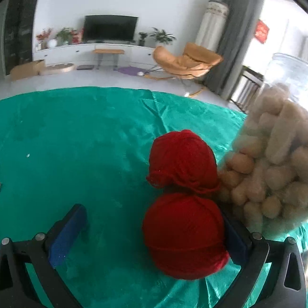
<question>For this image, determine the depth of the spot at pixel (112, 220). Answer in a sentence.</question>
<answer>It's roughly 9.6 centimeters from the lens.</answer>
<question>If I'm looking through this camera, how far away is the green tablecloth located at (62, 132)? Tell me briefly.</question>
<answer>14.2 centimeters or so.</answer>
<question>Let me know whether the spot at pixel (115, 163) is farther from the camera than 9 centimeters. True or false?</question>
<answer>True</answer>
